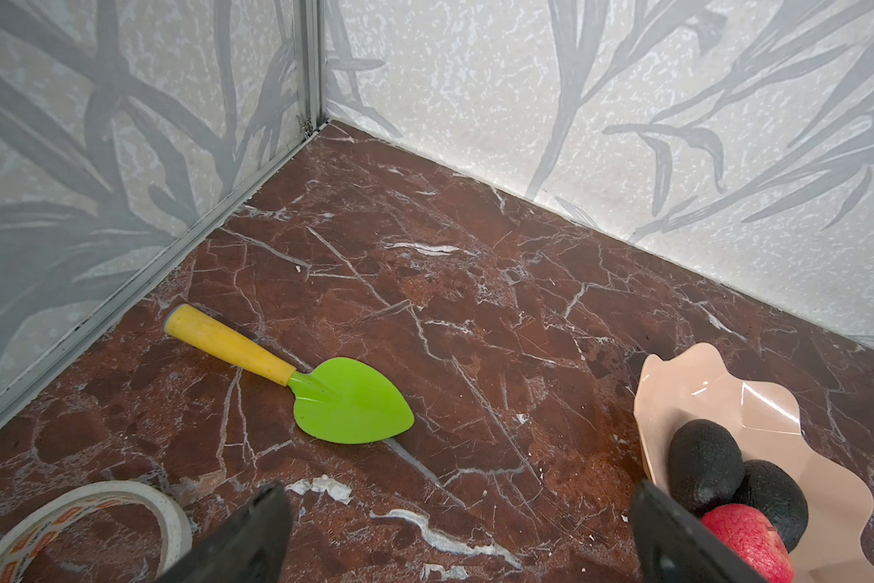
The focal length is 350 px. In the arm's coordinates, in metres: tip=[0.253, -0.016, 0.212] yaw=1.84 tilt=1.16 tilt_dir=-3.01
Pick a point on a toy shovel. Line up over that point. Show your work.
Toy shovel: pixel (349, 406)
Where the gripper would land: (372, 567)
Error right in the picture ≈ -0.035 m
Error up in the picture ≈ 0.108 m
Picture right, in the arm's axes = (cos(yaw), sin(yaw)) = (cos(1.84), sin(1.84)) = (-0.266, 0.964)
Picture up, in the arm's axes = (-sin(yaw), cos(yaw)) = (-0.964, -0.266)
Move = error right × picture right + error up × picture up = -0.035 × (-0.266, 0.964) + 0.108 × (-0.964, -0.266) = (-0.095, -0.062) m
New position = tip + move = (0.253, -0.016) + (-0.095, -0.062) = (0.158, -0.078) m
Length of the move = √((-0.095)² + (-0.062)²) = 0.113 m
Lined up already (within 0.02 m)? 0.113 ≥ 0.02, so no
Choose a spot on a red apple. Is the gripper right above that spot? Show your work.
Red apple: pixel (739, 523)
Where the gripper would land: (372, 567)
Error right in the picture ≈ 0.276 m
Error up in the picture ≈ 0.023 m
Picture right, in the arm's axes = (cos(yaw), sin(yaw)) = (cos(1.84), sin(1.84)) = (-0.266, 0.964)
Picture up, in the arm's axes = (-sin(yaw), cos(yaw)) = (-0.964, -0.266)
Move = error right × picture right + error up × picture up = 0.276 × (-0.266, 0.964) + 0.023 × (-0.964, -0.266) = (-0.096, 0.260) m
New position = tip + move = (0.253, -0.016) + (-0.096, 0.260) = (0.157, 0.244) m
Length of the move = √((-0.096)² + 0.260²) = 0.277 m
Lined up (within 0.02 m)? 0.277 ≥ 0.02, so no
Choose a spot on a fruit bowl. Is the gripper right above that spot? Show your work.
Fruit bowl: pixel (687, 387)
Where the gripper would land: (372, 567)
Error right in the picture ≈ 0.328 m
Error up in the picture ≈ 0.156 m
Picture right, in the arm's axes = (cos(yaw), sin(yaw)) = (cos(1.84), sin(1.84)) = (-0.266, 0.964)
Picture up, in the arm's axes = (-sin(yaw), cos(yaw)) = (-0.964, -0.266)
Move = error right × picture right + error up × picture up = 0.328 × (-0.266, 0.964) + 0.156 × (-0.964, -0.266) = (-0.238, 0.275) m
New position = tip + move = (0.253, -0.016) + (-0.238, 0.275) = (0.015, 0.259) m
Length of the move = √((-0.238)² + 0.275²) = 0.364 m
Lined up (within 0.02 m)? 0.364 ≥ 0.02, so no
